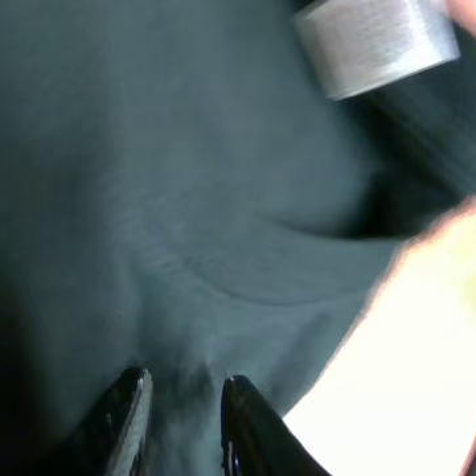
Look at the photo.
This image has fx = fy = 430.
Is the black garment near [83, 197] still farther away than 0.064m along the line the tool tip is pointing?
no
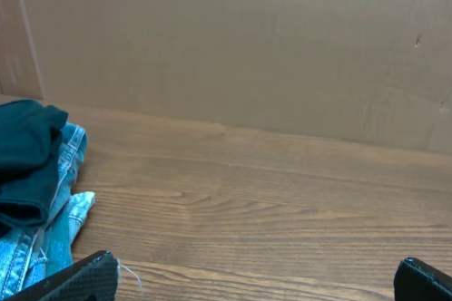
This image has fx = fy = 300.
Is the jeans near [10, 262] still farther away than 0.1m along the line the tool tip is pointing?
no
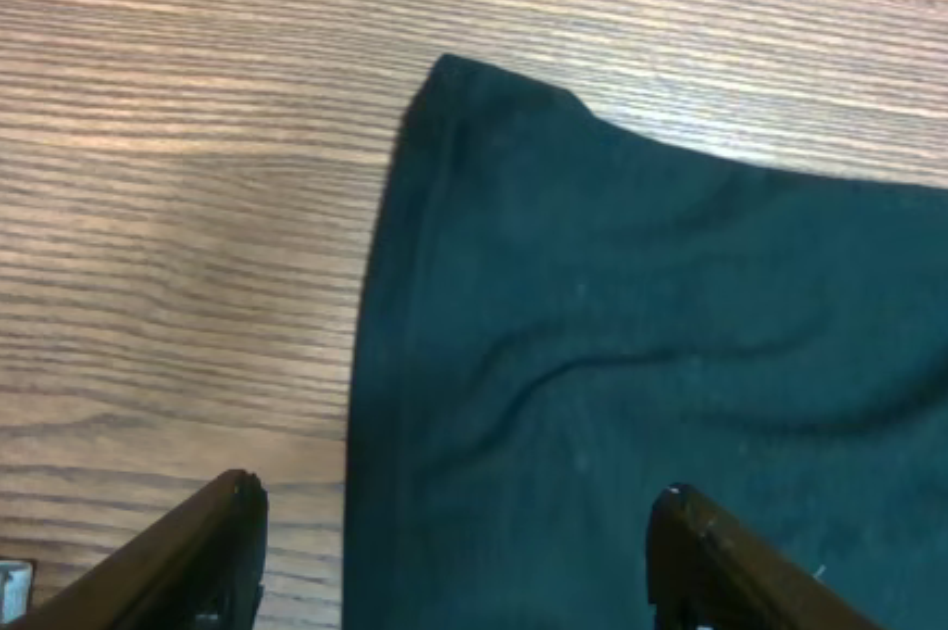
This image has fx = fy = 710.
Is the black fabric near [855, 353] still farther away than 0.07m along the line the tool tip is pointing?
yes
